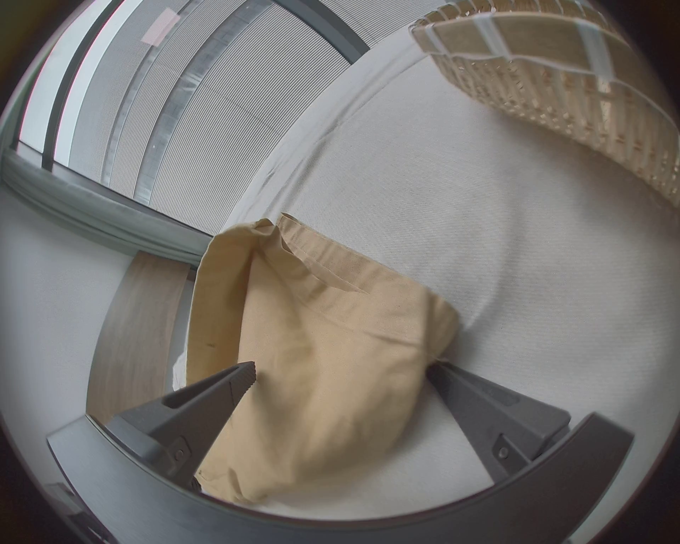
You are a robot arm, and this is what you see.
(1) At what distance from the camera does pixel 364,254 appear? Measure in cm.
Solution: About 12.2 cm
(2) Tell me how far into the scene pixel 479,256 sits, measured from the camera. Measure in cm.
Solution: About 7.0 cm
(3) Is it more than 9 cm from the camera to pixel 197,322? True or false?
Solution: True
(4) I'm checking: pixel 381,151 further than 10 cm from the camera? True or false?
Solution: True
